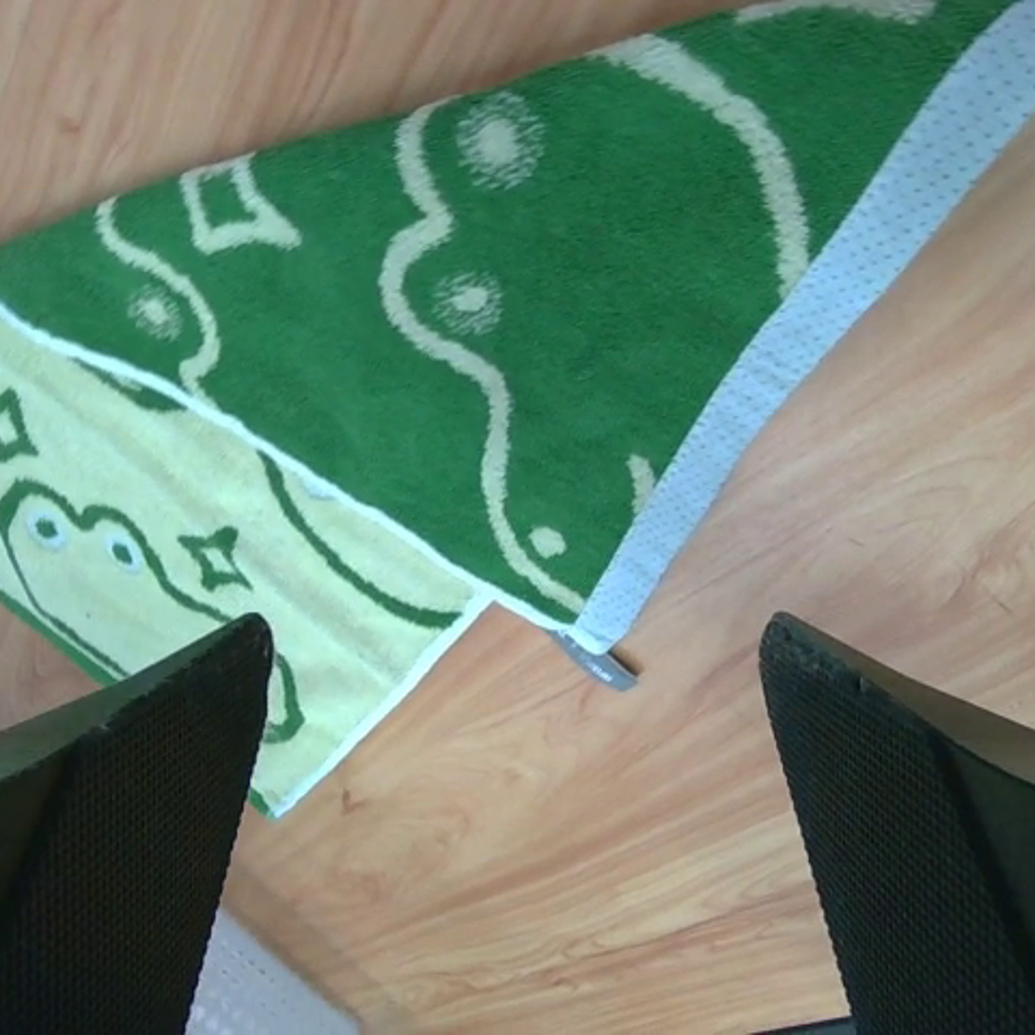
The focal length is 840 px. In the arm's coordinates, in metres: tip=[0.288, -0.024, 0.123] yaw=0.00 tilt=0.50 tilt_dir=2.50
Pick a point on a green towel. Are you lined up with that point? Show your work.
Green towel: at (367, 382)
Going straight down, the gripper lands at: (671, 403)
Gap right in the image ≈ -0.096 m
Gap up in the image ≈ -0.010 m (as if seen from straight overhead; perspective puts the point's pixel above the landing spot)
Image right, in the arm's axes = (cos(yaw), sin(yaw)) = (cos(0.00), sin(0.00)) = (1.000, 0.000)
Image up, in the arm's axes = (-sin(yaw), cos(yaw)) = (0.000, 1.000)
Move = gap right × image right + gap up × image up = -0.096 × (1.000, 0.000) + (-0.010) × (0.000, 1.000) = (-0.096, -0.010) m
New position = tip + move = (0.288, -0.024) + (-0.096, -0.010) = (0.192, -0.034) m
Distance to move = √((-0.096)² + (-0.010)²) = 0.097 m
Lined up (within 0.02 m)? 0.097 ≥ 0.02, so no
